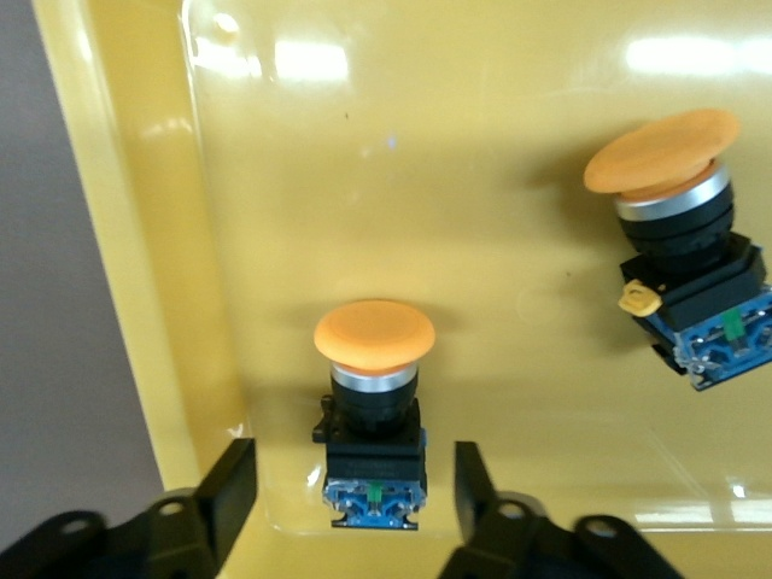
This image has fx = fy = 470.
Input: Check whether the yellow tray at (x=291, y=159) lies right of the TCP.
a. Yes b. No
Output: b. No
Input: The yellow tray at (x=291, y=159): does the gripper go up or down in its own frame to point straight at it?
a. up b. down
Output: a. up
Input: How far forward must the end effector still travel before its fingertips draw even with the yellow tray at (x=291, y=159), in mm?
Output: 10 millimeters
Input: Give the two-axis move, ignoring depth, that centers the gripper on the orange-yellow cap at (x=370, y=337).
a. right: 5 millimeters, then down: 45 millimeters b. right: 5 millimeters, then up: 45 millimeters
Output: b. right: 5 millimeters, then up: 45 millimeters
